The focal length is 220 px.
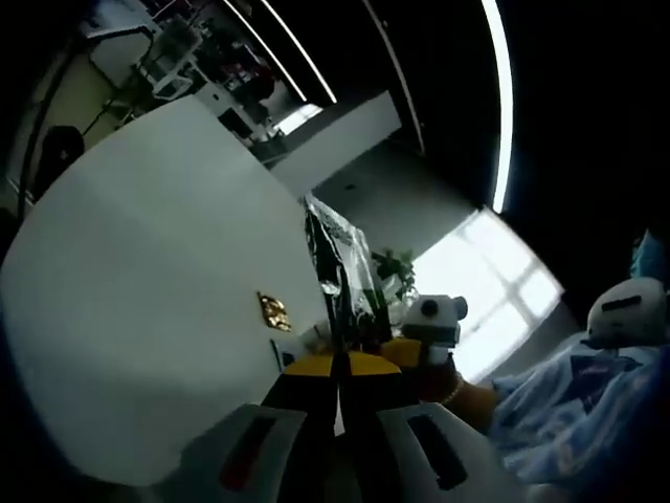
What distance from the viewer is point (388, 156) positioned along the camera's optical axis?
3780 millimetres

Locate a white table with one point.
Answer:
(147, 284)

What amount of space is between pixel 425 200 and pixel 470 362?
2321 mm

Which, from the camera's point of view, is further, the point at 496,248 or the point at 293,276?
the point at 496,248

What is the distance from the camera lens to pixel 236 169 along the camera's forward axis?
627mm

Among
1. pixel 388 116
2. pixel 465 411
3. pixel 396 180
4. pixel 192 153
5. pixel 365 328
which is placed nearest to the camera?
pixel 365 328

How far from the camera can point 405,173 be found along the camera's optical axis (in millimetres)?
3471

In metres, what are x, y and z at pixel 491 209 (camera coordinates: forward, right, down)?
(2.590, 2.176, -0.609)

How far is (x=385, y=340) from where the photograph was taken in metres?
0.168

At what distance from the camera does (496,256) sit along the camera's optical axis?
230.5cm

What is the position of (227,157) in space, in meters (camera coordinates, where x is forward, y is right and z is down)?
(0.616, -0.364, -0.308)

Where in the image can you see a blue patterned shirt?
(571, 403)

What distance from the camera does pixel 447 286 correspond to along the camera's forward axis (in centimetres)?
245.9

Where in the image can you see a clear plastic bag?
(339, 268)

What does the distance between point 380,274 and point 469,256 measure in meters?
1.819

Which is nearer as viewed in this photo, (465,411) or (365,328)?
(365,328)

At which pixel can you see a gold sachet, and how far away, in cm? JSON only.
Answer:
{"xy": [273, 312], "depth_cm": 32.6}

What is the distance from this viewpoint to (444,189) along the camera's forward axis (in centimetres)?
307.1

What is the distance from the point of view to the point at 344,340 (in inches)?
4.96

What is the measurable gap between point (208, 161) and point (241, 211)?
0.549 ft

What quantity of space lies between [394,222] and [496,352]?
225.4 centimetres
